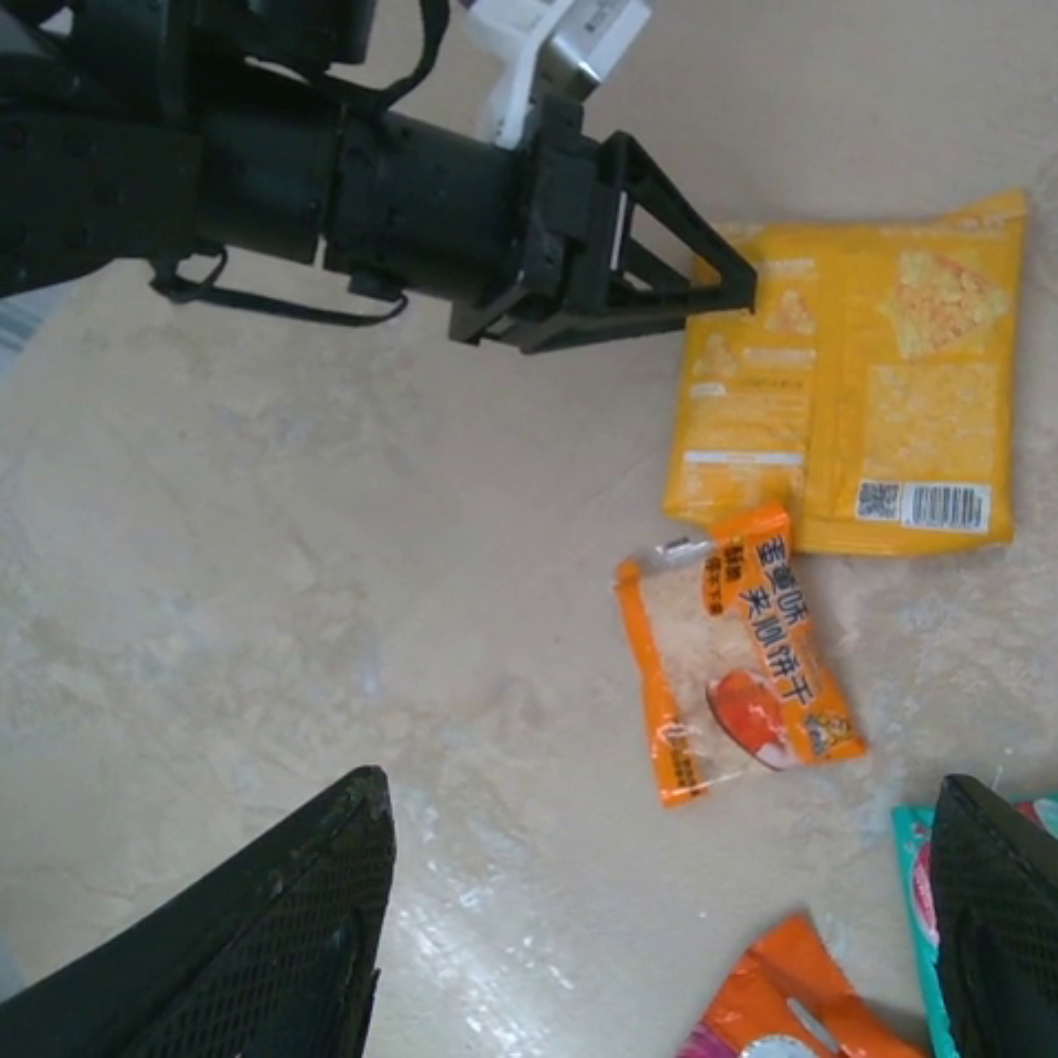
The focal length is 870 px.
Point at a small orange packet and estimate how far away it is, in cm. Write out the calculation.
Position in the image: (741, 662)
Opposite edges: (702, 539), (762, 767)
Span in the image = √((762 - 702)² + (767 - 539)²) = 236 px
True span ≈ 8.8 cm
Depth = focal length · true span / span in the image = 870 · 8.8 / 236 = 32.4 cm
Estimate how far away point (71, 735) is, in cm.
43.1
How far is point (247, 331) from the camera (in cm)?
46.5
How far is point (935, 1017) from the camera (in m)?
0.275
